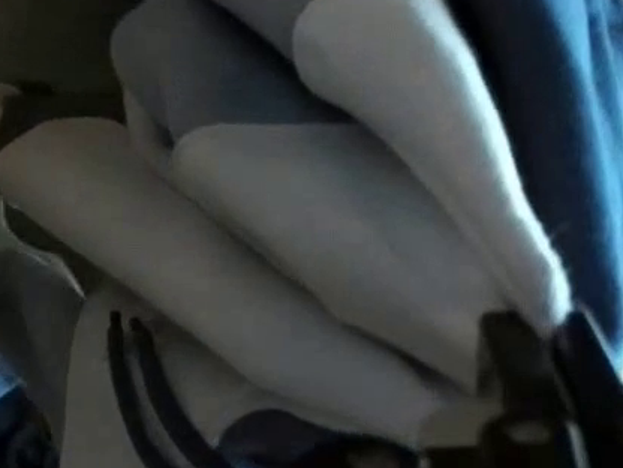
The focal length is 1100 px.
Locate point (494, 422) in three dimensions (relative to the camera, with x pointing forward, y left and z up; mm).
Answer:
(131, -22, -23)

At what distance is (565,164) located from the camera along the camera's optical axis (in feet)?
0.62

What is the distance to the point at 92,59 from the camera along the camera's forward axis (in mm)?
1537

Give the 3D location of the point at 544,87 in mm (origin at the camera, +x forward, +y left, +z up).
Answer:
(189, -40, 25)

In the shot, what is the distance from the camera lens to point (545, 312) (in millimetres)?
167

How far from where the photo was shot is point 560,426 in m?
0.13

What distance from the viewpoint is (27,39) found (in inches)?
59.30

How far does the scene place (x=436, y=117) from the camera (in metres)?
0.18

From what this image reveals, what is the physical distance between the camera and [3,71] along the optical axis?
1.50 metres

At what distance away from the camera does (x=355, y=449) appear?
4.76 inches

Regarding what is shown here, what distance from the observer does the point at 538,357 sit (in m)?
0.15
